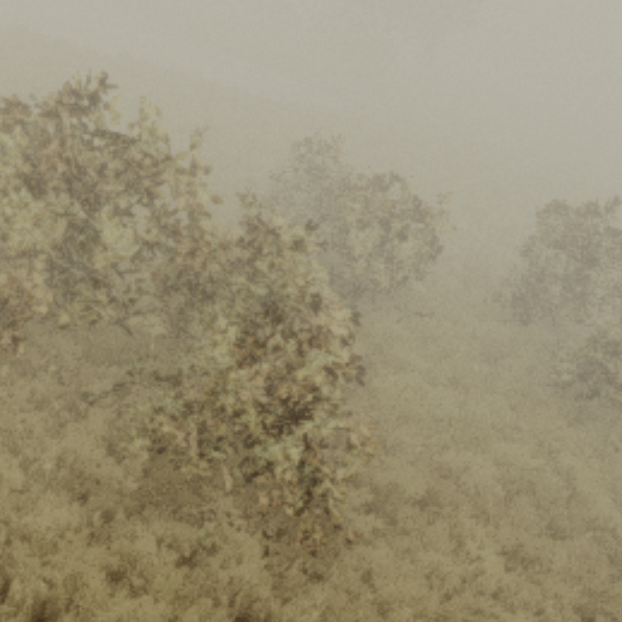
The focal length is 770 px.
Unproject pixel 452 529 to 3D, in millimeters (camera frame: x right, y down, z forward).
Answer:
(1549, 2525, 9236)

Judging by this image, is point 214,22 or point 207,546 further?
point 214,22

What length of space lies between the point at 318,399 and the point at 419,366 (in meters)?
5.10

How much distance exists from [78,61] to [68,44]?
393cm

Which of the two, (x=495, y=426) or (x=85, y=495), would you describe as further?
(x=495, y=426)

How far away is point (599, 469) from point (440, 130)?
93.5ft

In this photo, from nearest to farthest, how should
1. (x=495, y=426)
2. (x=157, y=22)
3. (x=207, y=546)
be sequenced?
(x=207, y=546), (x=495, y=426), (x=157, y=22)

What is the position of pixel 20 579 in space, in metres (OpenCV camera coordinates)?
(-2.48, 2.30, 6.15)

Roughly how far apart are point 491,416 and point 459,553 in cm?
381

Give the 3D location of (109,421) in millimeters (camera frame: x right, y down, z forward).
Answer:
(-2371, 1289, 8652)

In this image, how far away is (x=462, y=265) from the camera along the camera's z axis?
61.0ft

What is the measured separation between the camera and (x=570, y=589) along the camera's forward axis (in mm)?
8963

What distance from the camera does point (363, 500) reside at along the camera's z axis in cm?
905

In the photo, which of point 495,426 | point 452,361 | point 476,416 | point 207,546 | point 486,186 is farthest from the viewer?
point 486,186

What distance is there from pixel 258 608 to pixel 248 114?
22135mm

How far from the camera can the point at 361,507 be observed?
30.3ft

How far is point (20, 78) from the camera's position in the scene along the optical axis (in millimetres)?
20753

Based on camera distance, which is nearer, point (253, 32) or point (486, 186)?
point (486, 186)
